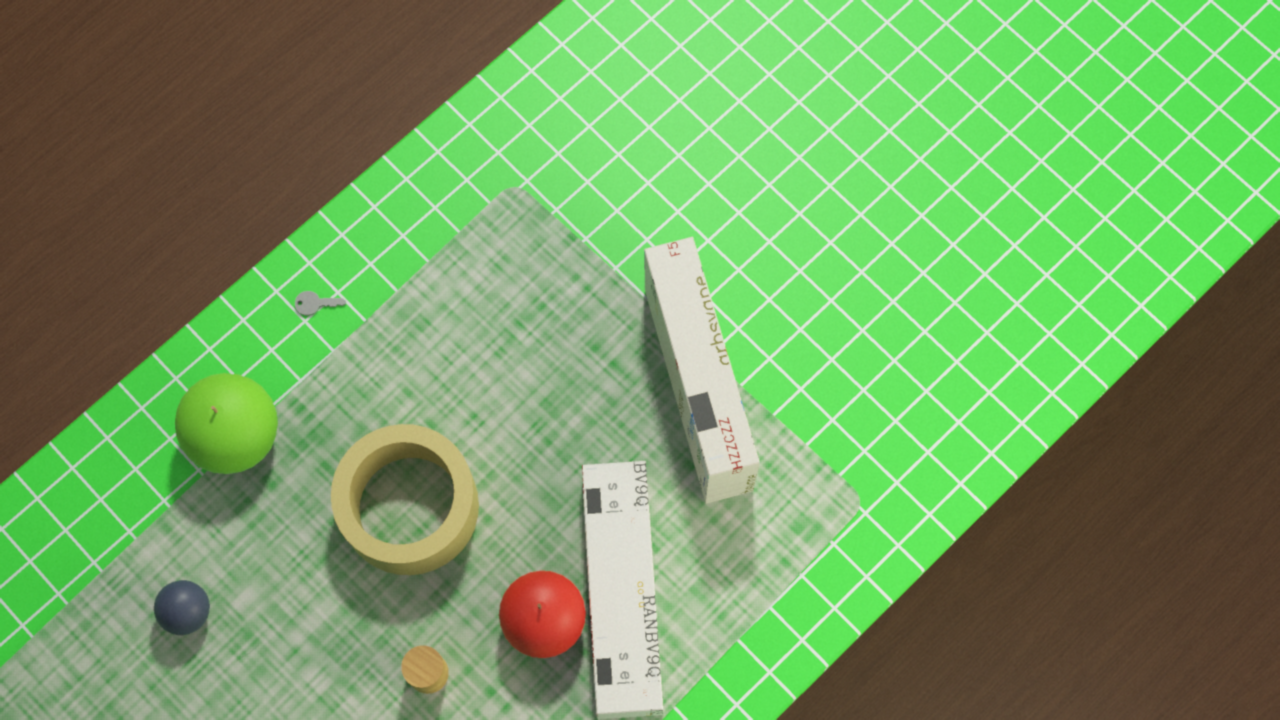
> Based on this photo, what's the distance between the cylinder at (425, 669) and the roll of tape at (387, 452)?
0.16 m
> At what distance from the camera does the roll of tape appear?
1.37 m
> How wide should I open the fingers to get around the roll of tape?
0.10 m
